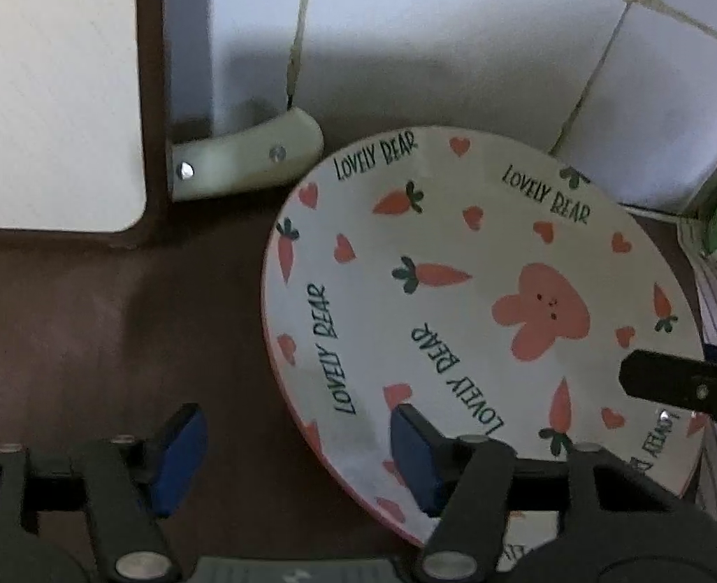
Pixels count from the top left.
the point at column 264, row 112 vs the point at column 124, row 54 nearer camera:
point at column 124, row 54
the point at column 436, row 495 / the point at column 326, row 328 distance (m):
0.097
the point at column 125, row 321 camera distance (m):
0.184
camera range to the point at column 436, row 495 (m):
0.100
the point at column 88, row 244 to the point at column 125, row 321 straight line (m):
0.042
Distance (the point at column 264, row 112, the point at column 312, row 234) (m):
0.081
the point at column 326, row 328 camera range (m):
0.189
